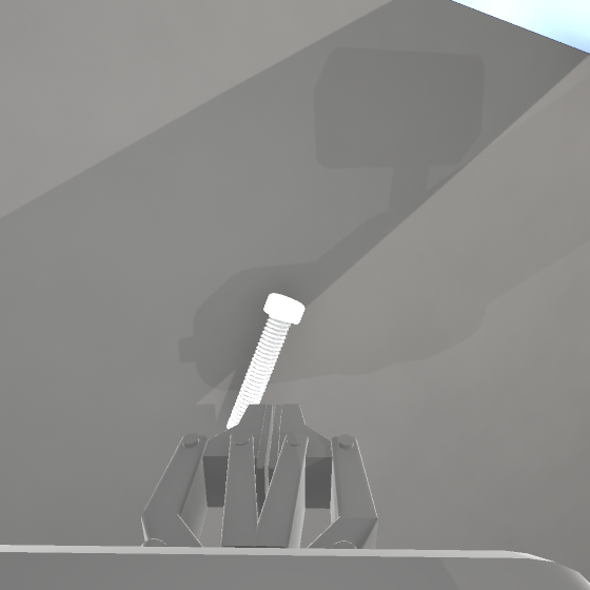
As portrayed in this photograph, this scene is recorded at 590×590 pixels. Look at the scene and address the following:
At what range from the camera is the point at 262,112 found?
13.0 cm

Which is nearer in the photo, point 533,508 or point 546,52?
point 546,52

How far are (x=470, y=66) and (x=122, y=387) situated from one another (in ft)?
0.76

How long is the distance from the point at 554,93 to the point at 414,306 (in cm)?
14.0

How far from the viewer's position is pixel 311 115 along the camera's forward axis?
13.5cm

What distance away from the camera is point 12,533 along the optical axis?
145mm

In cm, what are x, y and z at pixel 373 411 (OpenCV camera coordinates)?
(4.9, 7.2, 18.4)

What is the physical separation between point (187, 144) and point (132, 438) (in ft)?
0.47

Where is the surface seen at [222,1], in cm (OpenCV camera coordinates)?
(-2.9, -11.6, 11.7)

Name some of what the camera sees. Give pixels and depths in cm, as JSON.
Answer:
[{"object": "bolt", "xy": [267, 352], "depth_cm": 14.2}]

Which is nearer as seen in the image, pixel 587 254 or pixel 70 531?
pixel 70 531

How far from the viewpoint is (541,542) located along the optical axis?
0.27 meters

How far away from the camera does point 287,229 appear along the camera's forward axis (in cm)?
14.5

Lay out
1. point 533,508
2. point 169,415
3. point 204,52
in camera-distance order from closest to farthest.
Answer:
point 204,52, point 169,415, point 533,508

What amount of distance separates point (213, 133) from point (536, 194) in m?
0.19

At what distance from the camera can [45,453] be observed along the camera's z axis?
0.14 m

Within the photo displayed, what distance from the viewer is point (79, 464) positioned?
5.73 inches

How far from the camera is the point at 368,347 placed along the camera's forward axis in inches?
6.79
